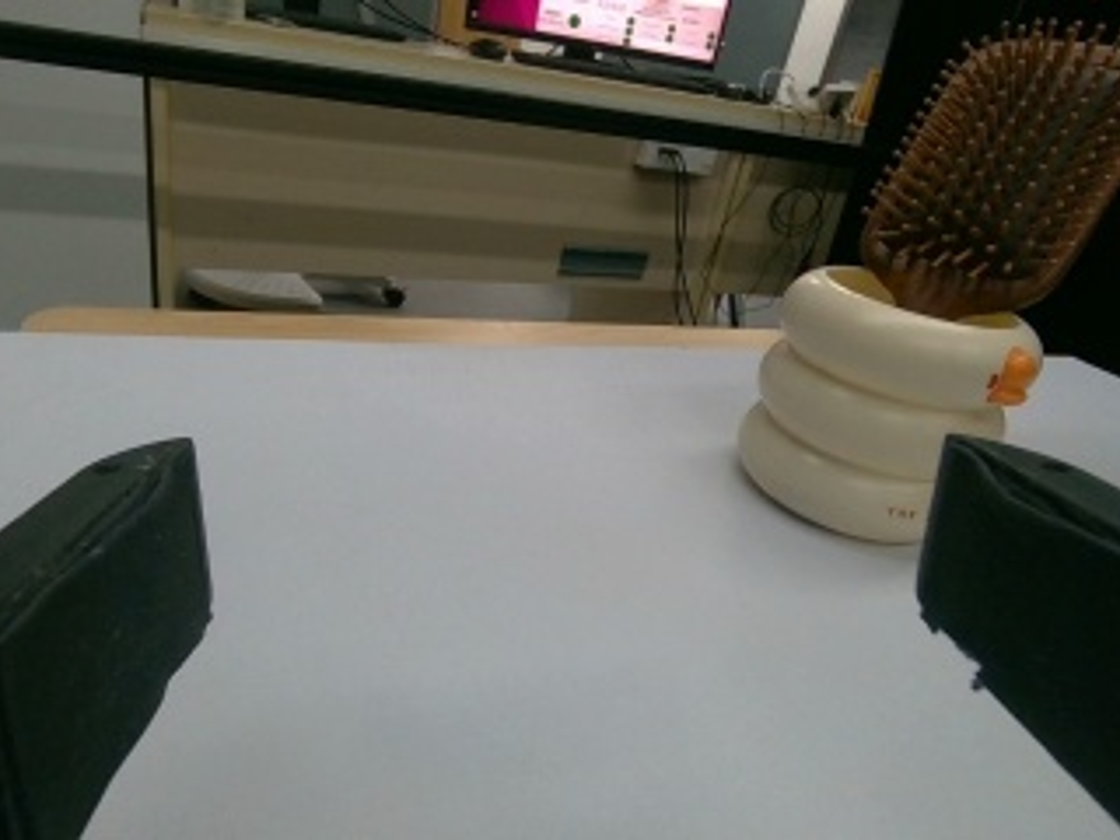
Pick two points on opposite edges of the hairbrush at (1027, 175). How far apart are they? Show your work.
Real size ≈ 8.4 cm
Opposite edges: (922, 112), (1096, 217)
Size in pixels = sqrt((1096 - 922)^2 + (217 - 112)^2) = 203 px
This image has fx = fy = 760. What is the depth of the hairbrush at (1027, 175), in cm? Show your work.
Depth = focal length * real size / size in pixels = 760 * 8.4 / 203 = 31.4 cm
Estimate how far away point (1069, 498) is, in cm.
7.3
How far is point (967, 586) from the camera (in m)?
0.084
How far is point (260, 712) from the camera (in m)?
0.202
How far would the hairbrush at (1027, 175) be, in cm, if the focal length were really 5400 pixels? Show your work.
Depth = focal length * real size / size in pixels = 5400 * 8.4 / 203 = 223.4 cm
